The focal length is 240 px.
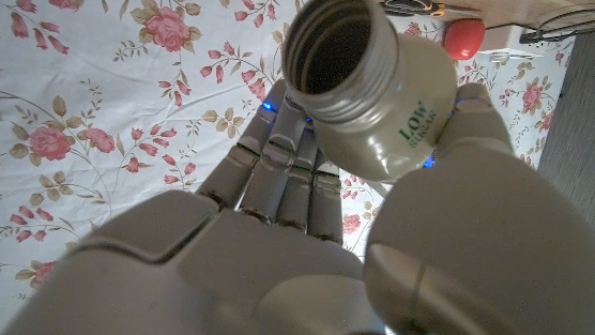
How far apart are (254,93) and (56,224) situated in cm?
38.3

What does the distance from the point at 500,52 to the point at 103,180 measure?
0.86 metres

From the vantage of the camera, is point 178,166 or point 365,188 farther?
point 365,188

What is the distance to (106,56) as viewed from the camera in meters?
0.34

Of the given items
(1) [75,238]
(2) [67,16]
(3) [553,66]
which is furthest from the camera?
(3) [553,66]

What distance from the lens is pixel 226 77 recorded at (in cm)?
40.4

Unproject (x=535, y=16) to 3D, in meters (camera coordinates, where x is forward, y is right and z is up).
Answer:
(0.466, 0.456, 0.268)

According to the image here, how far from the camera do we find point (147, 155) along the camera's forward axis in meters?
0.40

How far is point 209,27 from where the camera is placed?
37.7 centimetres

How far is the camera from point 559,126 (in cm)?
151.1

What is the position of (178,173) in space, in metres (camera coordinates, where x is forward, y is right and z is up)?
(0.419, -0.214, -0.011)

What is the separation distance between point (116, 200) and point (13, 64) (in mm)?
212

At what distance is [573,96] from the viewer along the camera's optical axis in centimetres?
145.9

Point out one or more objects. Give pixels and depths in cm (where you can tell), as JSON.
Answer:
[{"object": "package", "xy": [377, 90]}, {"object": "red ball", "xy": [464, 37], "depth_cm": 50.3}]

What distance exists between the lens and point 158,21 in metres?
0.35

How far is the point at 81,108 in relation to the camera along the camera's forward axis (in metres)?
0.35

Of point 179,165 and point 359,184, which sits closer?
point 179,165

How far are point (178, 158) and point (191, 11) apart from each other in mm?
218
